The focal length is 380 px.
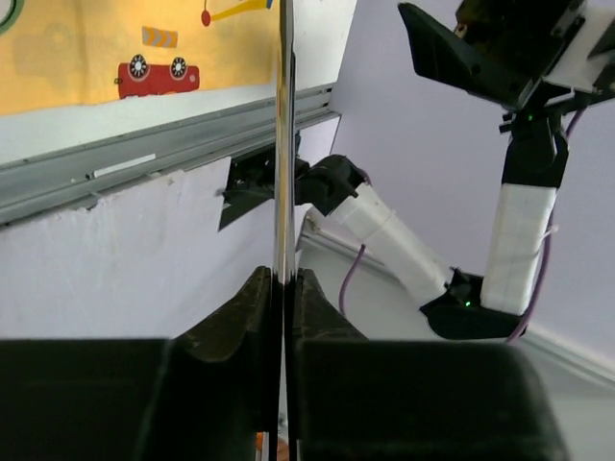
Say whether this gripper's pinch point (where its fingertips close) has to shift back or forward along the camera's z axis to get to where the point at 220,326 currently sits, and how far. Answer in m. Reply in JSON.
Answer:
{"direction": "back", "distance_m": 0.063}

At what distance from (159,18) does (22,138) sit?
0.486 ft

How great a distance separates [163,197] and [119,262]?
0.084 metres

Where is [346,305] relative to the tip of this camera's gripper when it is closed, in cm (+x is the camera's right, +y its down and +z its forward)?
(12.5, 17.0, 83.3)

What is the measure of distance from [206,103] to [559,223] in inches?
26.85

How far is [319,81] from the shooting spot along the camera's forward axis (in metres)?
0.665

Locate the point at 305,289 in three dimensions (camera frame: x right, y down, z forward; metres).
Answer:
(0.001, 0.017, 0.115)

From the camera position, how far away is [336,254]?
3.105 ft

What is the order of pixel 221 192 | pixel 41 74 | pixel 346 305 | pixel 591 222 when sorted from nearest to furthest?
pixel 41 74, pixel 221 192, pixel 591 222, pixel 346 305

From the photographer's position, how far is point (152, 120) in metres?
0.359

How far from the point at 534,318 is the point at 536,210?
0.503 m

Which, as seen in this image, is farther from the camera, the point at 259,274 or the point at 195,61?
the point at 195,61

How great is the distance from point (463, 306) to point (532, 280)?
0.299ft

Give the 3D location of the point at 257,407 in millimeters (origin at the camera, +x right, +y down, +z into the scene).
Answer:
(-10, 41, 90)

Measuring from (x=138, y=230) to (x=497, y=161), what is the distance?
65.6 cm

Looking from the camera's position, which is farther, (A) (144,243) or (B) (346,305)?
(B) (346,305)

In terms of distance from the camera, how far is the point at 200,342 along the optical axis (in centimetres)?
7.5

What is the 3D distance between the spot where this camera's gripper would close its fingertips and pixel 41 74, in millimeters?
234

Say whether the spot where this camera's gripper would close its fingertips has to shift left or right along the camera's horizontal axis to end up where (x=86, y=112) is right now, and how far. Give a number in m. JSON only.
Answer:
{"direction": "left", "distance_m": 0.163}

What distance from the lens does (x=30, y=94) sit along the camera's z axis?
0.251m

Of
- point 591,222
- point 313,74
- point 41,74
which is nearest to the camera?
point 41,74

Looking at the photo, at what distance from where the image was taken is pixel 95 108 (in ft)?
0.982

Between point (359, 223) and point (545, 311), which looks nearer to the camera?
point (359, 223)

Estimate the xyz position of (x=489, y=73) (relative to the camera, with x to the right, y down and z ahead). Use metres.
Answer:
(0.154, -0.131, 0.304)

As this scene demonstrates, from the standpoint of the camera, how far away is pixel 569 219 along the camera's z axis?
27.73 inches

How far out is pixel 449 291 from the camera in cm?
52.2

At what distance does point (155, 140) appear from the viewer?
1.226 ft
